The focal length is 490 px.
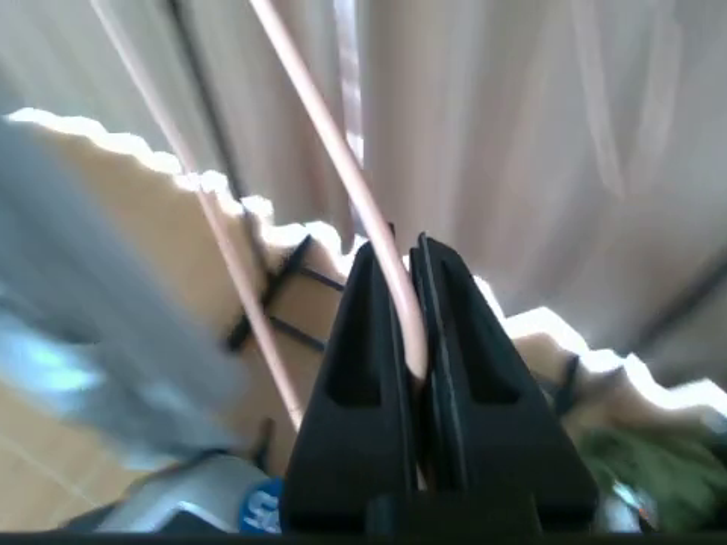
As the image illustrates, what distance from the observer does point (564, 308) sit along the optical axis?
3.532 feet

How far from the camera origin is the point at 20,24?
97.9cm

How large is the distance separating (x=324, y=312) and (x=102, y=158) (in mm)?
812

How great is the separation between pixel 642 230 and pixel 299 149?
66.0 centimetres

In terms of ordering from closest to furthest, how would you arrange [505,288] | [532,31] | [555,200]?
[532,31] < [555,200] < [505,288]

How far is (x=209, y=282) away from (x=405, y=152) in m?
0.63

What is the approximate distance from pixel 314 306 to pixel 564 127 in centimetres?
69.9

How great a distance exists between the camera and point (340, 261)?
4.150 feet

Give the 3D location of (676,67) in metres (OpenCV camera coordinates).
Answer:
(0.380, -0.249, 0.592)

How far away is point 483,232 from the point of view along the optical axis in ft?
3.25

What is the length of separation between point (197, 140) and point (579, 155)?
774mm

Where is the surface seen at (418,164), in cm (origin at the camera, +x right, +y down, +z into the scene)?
(10.1, -19.8, 90.8)

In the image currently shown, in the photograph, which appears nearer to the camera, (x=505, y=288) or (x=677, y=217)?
(x=677, y=217)

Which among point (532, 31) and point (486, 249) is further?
point (486, 249)

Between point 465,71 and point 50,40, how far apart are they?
0.86 meters

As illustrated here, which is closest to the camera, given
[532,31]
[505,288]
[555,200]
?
[532,31]

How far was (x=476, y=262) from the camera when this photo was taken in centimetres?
110.2

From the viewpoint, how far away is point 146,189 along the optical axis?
54.75 inches

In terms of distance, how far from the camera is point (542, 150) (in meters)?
0.78

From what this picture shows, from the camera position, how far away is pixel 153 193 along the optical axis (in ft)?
4.55

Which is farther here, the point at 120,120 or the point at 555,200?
the point at 120,120

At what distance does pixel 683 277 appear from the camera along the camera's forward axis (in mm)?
875

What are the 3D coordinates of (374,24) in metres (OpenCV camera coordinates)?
(0.016, -0.344, 0.687)
